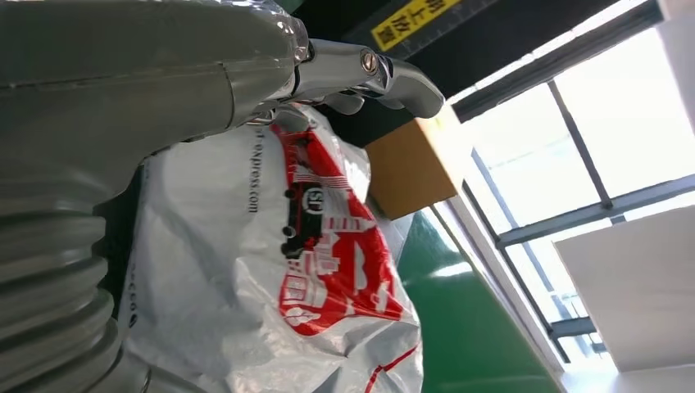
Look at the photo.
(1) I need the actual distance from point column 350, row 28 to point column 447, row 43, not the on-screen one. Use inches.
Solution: 3.1 inches
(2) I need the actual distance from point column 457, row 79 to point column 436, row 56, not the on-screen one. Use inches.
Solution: 0.9 inches
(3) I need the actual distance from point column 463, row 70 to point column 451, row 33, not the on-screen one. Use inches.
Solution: 1.1 inches
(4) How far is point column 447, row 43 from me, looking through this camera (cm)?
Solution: 26.4 centimeters
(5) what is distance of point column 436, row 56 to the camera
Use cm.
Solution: 27.1 centimeters
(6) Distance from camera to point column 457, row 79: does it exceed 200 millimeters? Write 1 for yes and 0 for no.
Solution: 1
